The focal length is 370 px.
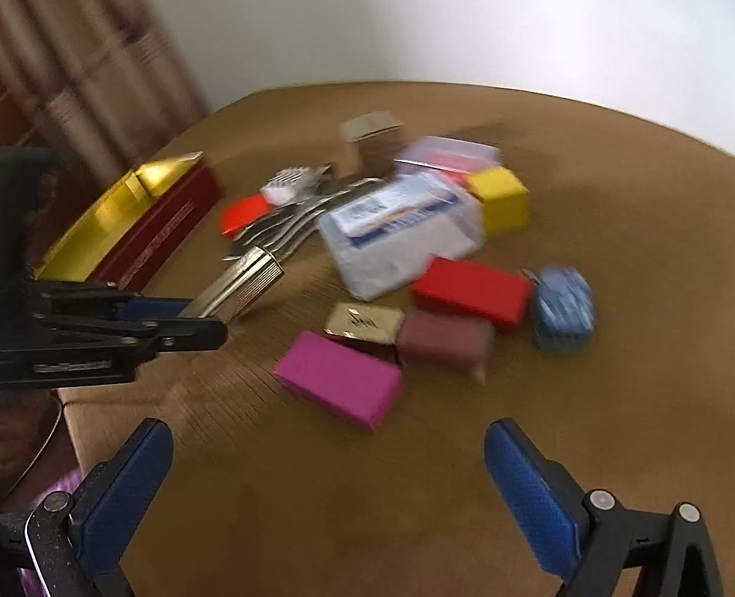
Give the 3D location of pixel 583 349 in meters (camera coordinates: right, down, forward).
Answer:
(0.125, 0.028, 0.184)

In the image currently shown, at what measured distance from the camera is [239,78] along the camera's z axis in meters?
0.69

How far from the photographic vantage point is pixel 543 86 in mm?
362

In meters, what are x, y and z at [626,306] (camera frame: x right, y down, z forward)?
(0.167, 0.003, 0.192)

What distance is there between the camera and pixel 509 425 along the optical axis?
96mm

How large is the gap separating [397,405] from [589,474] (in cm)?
11.3

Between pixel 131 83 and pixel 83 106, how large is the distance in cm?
14.4

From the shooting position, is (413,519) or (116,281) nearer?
(413,519)

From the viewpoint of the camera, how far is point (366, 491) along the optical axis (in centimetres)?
16.7

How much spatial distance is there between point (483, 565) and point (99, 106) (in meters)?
1.11

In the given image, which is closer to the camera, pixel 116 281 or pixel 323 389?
pixel 323 389

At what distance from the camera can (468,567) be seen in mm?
130

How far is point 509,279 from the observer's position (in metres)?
0.20

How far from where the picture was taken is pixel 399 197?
0.760 ft

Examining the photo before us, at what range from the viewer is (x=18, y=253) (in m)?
0.09

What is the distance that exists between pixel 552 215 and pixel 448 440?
176 mm

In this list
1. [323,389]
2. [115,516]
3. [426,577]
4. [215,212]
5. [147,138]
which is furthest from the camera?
[147,138]

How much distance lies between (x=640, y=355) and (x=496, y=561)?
0.14 meters

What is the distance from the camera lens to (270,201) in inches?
11.94

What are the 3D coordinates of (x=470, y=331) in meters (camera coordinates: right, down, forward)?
(0.054, 0.017, 0.186)

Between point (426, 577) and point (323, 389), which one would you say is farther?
point (323, 389)

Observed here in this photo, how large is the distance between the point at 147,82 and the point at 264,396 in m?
0.98

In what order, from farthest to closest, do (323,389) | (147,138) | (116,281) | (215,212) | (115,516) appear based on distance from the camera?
(147,138) > (215,212) > (116,281) > (323,389) > (115,516)
